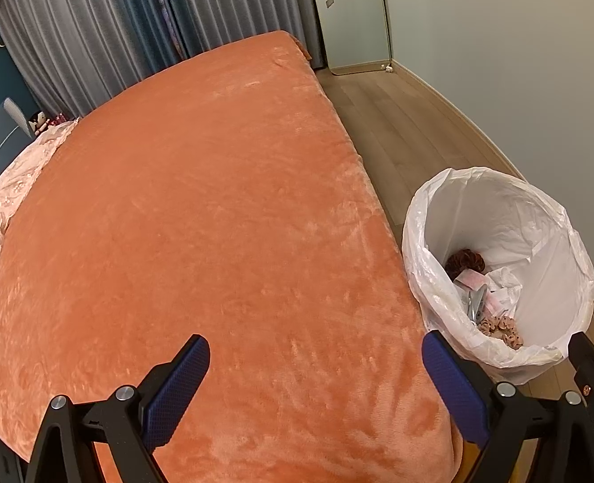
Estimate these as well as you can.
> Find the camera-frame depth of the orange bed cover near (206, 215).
about 38.6 cm
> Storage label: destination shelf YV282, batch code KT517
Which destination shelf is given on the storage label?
Shelf YV282
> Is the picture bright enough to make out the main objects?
Yes, the indoor lighting is enough to see the main objects clearly.
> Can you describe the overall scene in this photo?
A bed with a plush orange cover fills most of the view, with grey and blue curtains behind it. To the right, a bin lined with a white plastic bag holds a few discarded items and stands on a wood-look floor beside a pale wall. Dark gripper fingers with blue pads reach in from the bottom edge.
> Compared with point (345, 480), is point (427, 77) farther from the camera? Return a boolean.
true
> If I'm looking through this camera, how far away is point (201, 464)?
about 19.0 cm
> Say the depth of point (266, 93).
about 60.0 cm
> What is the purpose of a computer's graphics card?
It processes and renders images so they can be shown on a display.
